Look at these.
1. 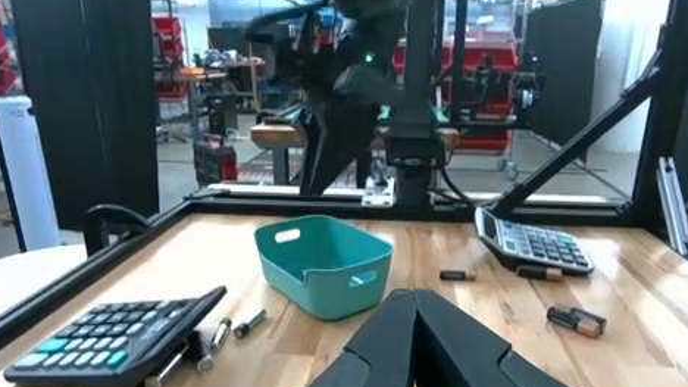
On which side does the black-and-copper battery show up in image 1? right
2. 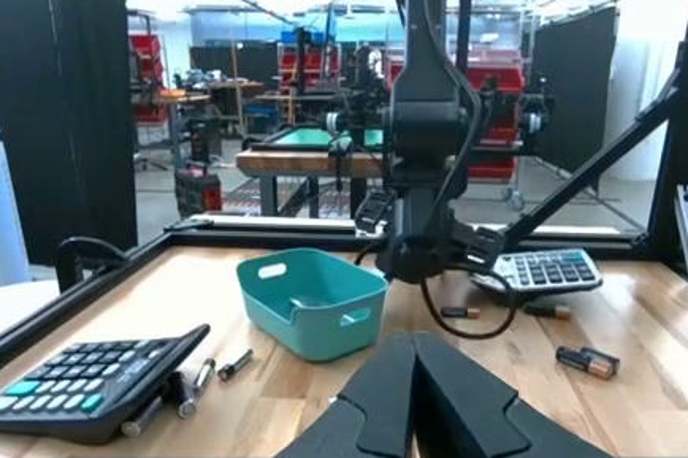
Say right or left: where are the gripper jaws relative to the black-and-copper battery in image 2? left
